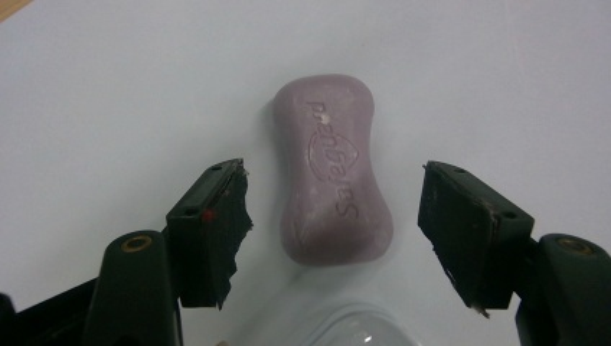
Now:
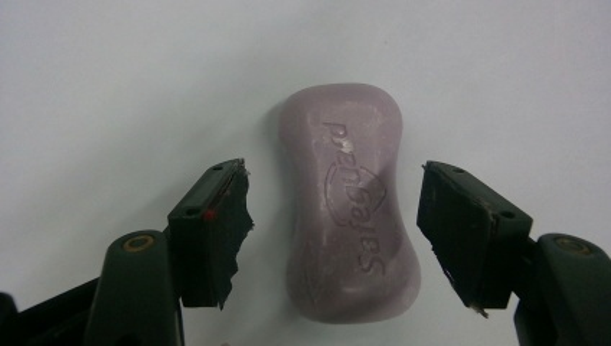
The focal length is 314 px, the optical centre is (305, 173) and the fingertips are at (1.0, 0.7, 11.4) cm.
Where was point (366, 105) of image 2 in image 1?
[341, 88]
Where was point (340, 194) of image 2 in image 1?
[320, 156]
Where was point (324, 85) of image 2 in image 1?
[310, 76]
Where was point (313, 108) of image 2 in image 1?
[298, 92]
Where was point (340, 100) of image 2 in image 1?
[320, 84]
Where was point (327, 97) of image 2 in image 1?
[309, 83]
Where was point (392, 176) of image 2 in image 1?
[365, 143]
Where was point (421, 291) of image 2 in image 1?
[393, 238]
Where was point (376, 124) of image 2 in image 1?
[349, 102]
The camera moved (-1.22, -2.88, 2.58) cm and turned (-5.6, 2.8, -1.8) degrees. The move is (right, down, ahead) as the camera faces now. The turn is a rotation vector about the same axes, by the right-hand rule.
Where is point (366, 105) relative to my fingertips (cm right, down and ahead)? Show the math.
In image 1: (341, 88)
Lens distortion: small
With the camera's turn undone = (341, 88) rotated by (5.6, -2.8, 1.8) degrees = (330, 56)
Disparity in y = 56 - 105 = -49 px
Pixels from centre = 56 - 173 = -117 px
Depth = (focal length × move down - pixels from centre × move ahead) / disparity = (314 × (-2.88) - (-117) × 2.58) / (-49) = (-904.32 - (-301.86)) / (-49) = -602.46 / (-49) = 12.3 cm
Right of the camera = (x - centre x) × depth / focal length = (366 - 305) × 12.3 / 314 = 2.4 cm
Down from the camera = (y - centre y) × depth / focal length = (105 - 173) × 12.3 / 314 = -2.7 cm
Offset = (right, down, depth) - fingertips = (2.4, -2.7, 12.3) - (1.0, 0.7, 11.4) = (1.4, -3.4, 0.9) cm
Between the fingers? no
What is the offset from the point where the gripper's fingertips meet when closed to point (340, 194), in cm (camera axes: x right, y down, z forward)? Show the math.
In image 1: (320, 156)
Lens distortion: small
With the camera's turn undone = (320, 156) rotated by (5.6, -2.8, 1.8) degrees = (306, 125)
Disparity in y = 125 - 194 = -69 px
Pixels from centre = 125 - 173 = -48 px
Depth = (focal length × move down - pixels from centre × move ahead) / disparity = (314 × (-2.88) - (-48) × 2.58) / (-69) = (-904.32 - (-123.84)) / (-69) = -780.48 / (-69) = 11.3 cm
Right of the camera = (x - centre x) × depth / focal length = (340 - 305) × 11.3 / 314 = 1.3 cm
Down from the camera = (y - centre y) × depth / focal length = (194 - 173) × 11.3 / 314 = 0.8 cm
Offset = (right, down, depth) - fingertips = (1.3, 0.8, 11.3) - (1.0, 0.7, 11.4) = (0.3, 0.1, -0.1) cm
Between the fingers? yes
